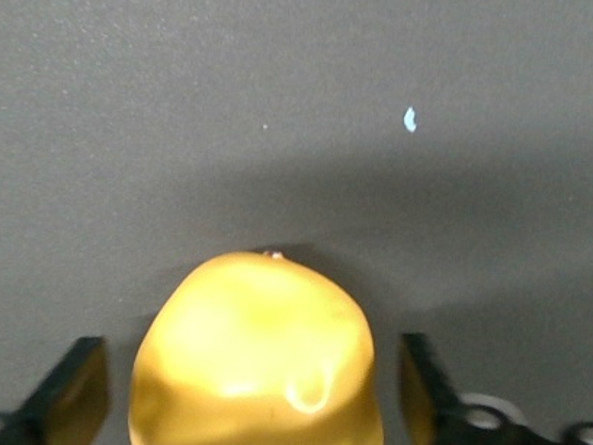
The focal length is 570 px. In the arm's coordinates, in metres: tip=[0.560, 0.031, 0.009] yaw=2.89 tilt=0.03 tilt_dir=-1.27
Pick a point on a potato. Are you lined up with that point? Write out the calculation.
Potato: pixel (257, 377)
Spot straight below the gripper: (255, 377)
Gap right in the picture ≈ 0.003 m
Gap up in the picture ≈ 0.015 m
Picture right, in the arm's axes = (cos(yaw), sin(yaw)) = (cos(2.89), sin(2.89)) = (-0.969, 0.249)
Picture up, in the arm's axes = (-sin(yaw), cos(yaw)) = (-0.249, -0.969)
Move = gap right · picture right + gap up · picture up = 0.003 · (-0.969, 0.249) + 0.015 · (-0.249, -0.969) = (-0.007, -0.014) m
Target = tip + move = (0.560, 0.031) + (-0.007, -0.014) = (0.553, 0.017) m
Length of the move = √((-0.007)² + (-0.014)²) = 0.016 m
Lined up (within 0.02 m)? 0.016 < 0.02, so yes
